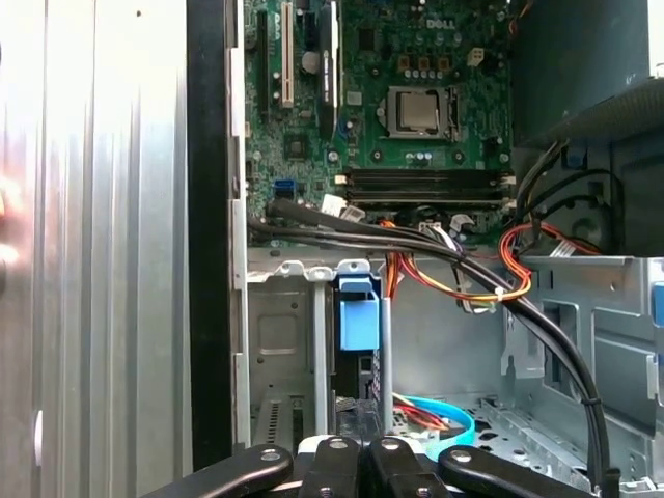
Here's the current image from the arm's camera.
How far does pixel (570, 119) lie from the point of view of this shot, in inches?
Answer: 12.1in
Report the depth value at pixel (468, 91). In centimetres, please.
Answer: 37.1cm
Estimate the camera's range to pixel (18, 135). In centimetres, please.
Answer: 35.3cm
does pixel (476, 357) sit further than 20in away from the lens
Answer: no
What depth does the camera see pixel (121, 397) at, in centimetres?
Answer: 35.8cm
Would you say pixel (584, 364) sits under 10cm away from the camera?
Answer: no
